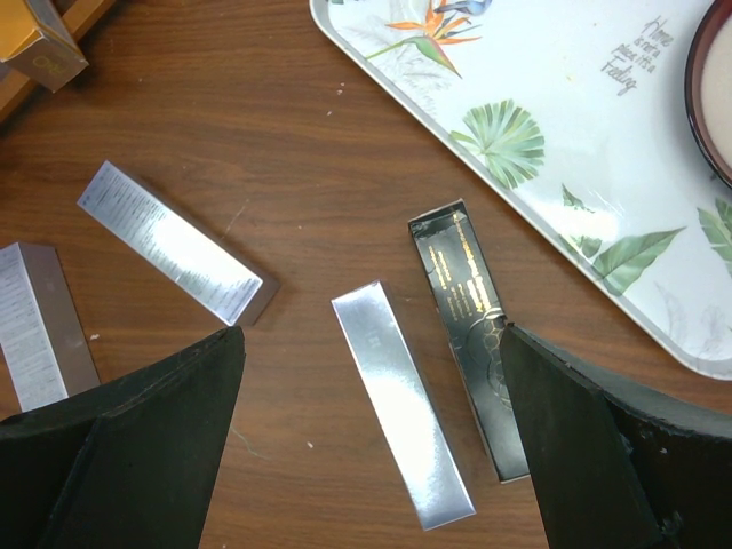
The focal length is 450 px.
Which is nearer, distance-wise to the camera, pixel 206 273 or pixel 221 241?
pixel 206 273

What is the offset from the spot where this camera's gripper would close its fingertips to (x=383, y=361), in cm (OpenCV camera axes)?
(0.7, 3.7, 16.0)

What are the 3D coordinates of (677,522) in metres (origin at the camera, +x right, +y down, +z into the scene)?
(0.044, 0.035, 0.065)

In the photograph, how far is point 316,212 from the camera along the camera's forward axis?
0.369 meters

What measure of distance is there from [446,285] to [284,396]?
0.163 metres

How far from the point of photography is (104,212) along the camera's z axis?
0.355 m

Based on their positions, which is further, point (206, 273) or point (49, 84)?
point (49, 84)

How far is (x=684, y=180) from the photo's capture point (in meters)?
0.322

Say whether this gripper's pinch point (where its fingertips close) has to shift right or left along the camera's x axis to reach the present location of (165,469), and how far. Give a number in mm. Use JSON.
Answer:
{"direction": "left", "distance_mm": 43}

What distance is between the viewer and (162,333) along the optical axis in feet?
1.255

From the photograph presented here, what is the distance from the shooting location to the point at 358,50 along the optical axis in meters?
0.365

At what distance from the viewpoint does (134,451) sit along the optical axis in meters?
0.083

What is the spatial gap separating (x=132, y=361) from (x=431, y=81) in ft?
1.125

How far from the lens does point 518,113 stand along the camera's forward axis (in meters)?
0.343

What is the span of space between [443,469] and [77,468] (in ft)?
0.876

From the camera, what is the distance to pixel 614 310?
330 millimetres

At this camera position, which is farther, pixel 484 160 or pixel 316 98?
pixel 316 98

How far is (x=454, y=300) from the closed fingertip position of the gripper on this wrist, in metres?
0.161

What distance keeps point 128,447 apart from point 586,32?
39.6 centimetres

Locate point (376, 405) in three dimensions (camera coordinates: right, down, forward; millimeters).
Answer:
(1, 85, 308)

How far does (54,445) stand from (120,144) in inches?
16.12

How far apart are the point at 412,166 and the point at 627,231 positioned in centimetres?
16.8

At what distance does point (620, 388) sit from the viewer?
0.298ft

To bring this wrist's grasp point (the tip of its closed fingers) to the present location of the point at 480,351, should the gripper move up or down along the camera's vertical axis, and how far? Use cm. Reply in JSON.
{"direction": "down", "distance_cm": 2.8}

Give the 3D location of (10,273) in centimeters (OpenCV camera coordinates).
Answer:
(-29.9, -0.6, 36.4)
